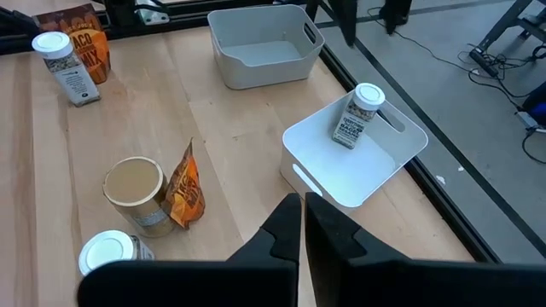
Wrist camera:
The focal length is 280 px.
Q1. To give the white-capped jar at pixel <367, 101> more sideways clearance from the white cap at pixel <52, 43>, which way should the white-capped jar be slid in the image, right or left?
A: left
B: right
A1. B: right

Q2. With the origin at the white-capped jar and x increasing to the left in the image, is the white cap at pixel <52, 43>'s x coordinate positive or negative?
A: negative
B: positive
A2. B: positive

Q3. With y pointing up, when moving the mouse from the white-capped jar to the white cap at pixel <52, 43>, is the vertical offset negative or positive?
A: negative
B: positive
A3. B: positive

